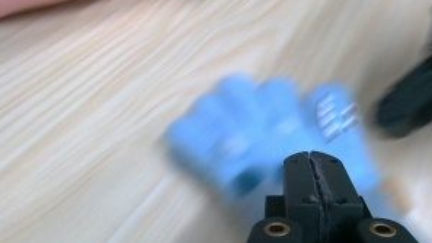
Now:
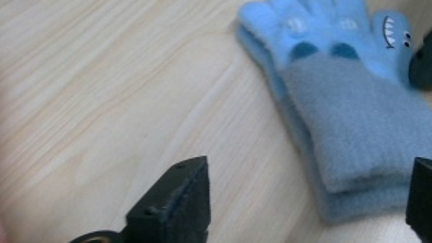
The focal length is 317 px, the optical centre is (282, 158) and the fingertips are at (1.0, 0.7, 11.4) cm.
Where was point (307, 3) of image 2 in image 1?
[239, 108]
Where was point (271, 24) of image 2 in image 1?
[205, 148]
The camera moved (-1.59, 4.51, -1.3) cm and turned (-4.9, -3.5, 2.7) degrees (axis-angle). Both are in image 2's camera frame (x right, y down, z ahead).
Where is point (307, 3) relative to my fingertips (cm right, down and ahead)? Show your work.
Same point in image 1: (239, 108)
Lens distortion: small
With the camera's turn undone = (239, 108) rotated by (4.9, 3.5, -2.7) degrees = (255, 82)
Disparity in y = 82 - 3 = 79 px
Pixels from centre = 82 - 158 = -76 px
Depth = (focal length * move down - pixels from centre * move ahead) / disparity = (317 * 4.51 - (-76) * (-1.3)) / 79 = (1429.67 - 98.8) / 79 = 1330.87 / 79 = 16.8 cm
Right of the camera = (x - centre x) * depth / focal length = (307 - 282) * 16.8 / 317 = 1.3 cm
Down from the camera = (y - centre y) * depth / focal length = (3 - 158) * 16.8 / 317 = -8.2 cm
From the fingertips = (right, down, depth) - fingertips = (1.3, -8.2, 16.8) - (1.0, 0.7, 11.4) = (0.3, -8.9, 5.4) cm
Would closing now pinch that exact spot? no
